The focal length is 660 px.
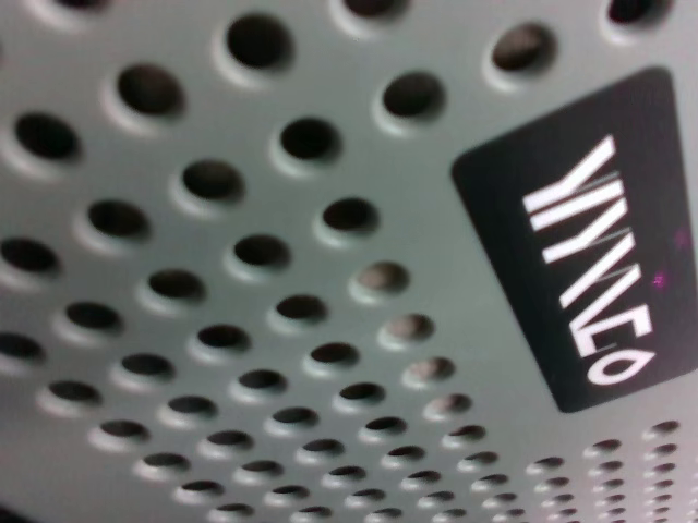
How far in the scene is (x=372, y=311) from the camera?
0.257ft

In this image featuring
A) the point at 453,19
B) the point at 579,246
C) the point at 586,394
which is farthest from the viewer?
the point at 586,394

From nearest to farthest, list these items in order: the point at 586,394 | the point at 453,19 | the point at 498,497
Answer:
1. the point at 453,19
2. the point at 586,394
3. the point at 498,497

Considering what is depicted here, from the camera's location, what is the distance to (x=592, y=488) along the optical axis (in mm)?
130

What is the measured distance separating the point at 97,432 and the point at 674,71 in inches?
3.13

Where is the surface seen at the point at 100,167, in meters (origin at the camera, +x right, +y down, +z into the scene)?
(-0.022, -0.009, 0.060)

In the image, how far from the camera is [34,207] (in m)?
0.062

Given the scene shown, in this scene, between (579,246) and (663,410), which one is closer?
(579,246)

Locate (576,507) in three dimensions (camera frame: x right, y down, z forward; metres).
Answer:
(0.048, 0.050, 0.138)

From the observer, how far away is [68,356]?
0.249 feet

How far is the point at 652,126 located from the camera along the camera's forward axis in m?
0.066

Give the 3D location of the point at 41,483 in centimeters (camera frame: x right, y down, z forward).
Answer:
(-4.3, 3.1, 9.5)

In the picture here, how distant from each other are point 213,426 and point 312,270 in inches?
1.23

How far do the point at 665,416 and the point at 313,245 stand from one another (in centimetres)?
7.5

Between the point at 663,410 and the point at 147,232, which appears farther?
the point at 663,410

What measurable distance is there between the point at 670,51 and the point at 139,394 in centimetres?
6.9

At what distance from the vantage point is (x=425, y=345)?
0.085 meters

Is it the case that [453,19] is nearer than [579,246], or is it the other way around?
[453,19]

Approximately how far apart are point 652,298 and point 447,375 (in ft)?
0.092

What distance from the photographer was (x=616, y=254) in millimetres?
78

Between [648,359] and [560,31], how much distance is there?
57 mm

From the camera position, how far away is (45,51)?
0.052 metres

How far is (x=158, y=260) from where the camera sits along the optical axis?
0.068m
